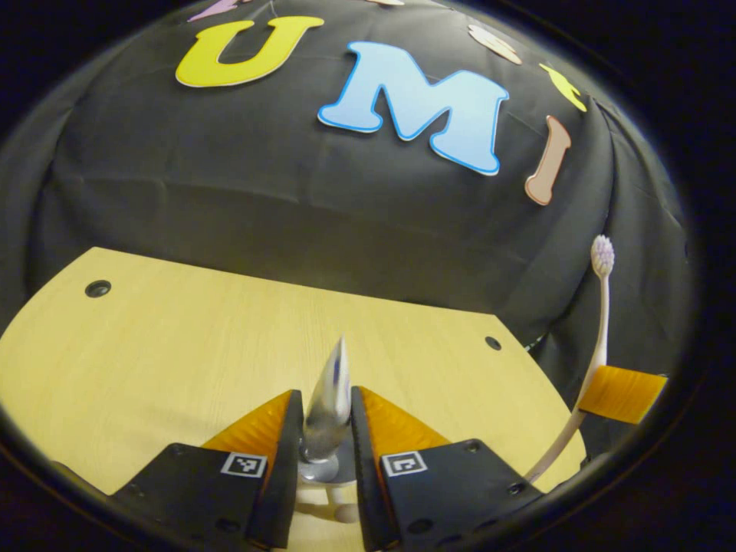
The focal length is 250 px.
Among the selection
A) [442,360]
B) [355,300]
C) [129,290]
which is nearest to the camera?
[129,290]

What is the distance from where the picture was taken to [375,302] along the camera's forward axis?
22.43 inches

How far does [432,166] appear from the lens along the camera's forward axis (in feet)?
1.58

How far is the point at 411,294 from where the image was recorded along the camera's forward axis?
2.050 ft

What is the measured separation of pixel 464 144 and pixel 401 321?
1.583 feet

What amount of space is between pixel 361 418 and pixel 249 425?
0.05 m

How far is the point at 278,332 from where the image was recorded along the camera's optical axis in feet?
1.19

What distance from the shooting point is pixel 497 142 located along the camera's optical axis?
46.4 centimetres

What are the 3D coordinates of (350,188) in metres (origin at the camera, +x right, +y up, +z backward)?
(-0.030, 0.201, -0.471)

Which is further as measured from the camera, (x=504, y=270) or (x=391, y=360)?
(x=504, y=270)

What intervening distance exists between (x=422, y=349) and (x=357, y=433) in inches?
15.64

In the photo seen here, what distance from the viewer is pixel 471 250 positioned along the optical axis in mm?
600

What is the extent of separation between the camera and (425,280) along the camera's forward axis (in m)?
0.61

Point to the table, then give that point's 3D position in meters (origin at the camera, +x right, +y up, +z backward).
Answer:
[181, 360], at (-0.236, -0.126, -0.231)

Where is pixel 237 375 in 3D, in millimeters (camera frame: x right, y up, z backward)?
(-161, -145, -256)

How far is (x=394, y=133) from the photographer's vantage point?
432mm

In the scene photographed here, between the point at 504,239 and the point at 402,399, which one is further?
the point at 504,239

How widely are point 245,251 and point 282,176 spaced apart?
19.8 cm
